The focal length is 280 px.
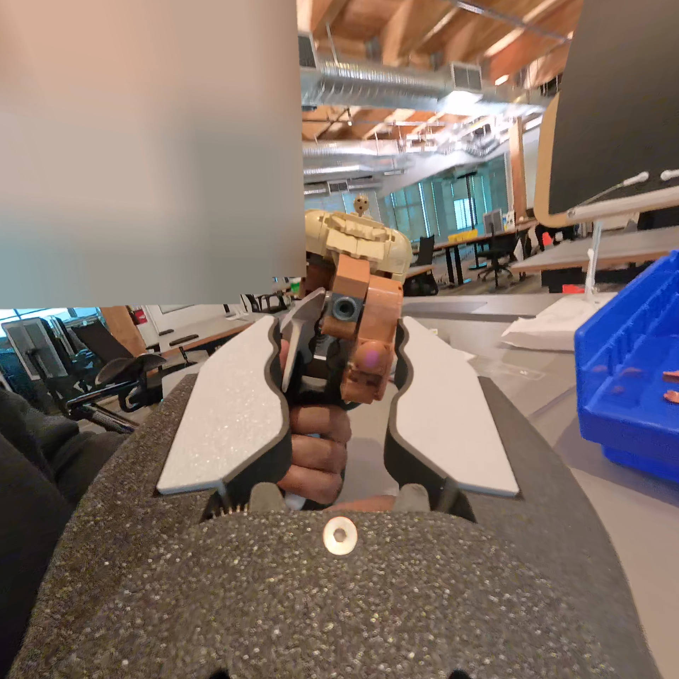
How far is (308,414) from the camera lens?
0.673ft

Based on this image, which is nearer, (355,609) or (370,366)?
(355,609)

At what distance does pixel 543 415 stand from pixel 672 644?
17.0 centimetres

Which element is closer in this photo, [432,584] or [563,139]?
[432,584]

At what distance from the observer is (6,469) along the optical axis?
191mm

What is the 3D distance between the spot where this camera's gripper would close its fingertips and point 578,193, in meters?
0.59

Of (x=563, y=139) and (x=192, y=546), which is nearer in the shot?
(x=192, y=546)

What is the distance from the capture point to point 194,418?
0.247 ft

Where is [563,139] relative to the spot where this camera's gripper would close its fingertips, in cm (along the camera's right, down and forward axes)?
(39.9, -34.7, 36.3)

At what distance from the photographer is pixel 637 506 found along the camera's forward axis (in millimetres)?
178

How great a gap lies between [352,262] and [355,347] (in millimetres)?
43

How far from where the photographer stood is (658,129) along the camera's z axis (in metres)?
0.41

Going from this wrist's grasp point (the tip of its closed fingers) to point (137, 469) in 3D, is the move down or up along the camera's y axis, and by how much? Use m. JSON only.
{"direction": "down", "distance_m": 0.038}

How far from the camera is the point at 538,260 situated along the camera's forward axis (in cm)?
170.6

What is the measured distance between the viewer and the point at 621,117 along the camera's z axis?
1.443ft

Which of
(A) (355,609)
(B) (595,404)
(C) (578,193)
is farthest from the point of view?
(C) (578,193)

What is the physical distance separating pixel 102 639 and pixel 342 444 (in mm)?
192

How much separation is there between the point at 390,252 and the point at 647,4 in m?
0.66

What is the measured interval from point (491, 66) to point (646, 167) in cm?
624.2

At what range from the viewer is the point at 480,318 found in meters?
0.58

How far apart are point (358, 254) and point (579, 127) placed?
2.010ft

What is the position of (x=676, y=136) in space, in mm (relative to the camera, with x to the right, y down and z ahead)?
(464, -280, 393)

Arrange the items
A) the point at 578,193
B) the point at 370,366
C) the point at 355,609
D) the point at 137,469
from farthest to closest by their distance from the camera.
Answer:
the point at 578,193, the point at 370,366, the point at 137,469, the point at 355,609

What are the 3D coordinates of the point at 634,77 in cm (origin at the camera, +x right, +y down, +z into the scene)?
(44.2, -39.1, 42.6)

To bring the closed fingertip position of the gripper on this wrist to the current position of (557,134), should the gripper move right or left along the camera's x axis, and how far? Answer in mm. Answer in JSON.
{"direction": "right", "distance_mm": 394}

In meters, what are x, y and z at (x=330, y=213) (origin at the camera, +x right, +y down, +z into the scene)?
(-0.006, -0.074, 0.167)

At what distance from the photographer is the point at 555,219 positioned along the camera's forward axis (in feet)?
1.75
